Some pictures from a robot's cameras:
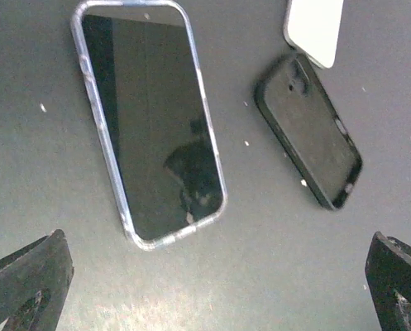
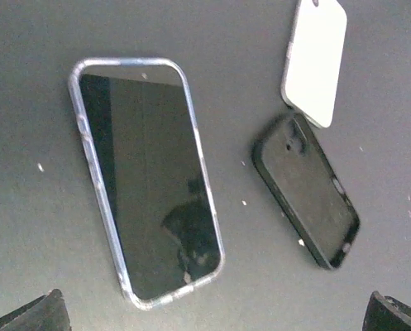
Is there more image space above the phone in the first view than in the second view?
no
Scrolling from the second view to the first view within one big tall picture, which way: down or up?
down
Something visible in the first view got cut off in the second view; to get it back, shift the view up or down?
down
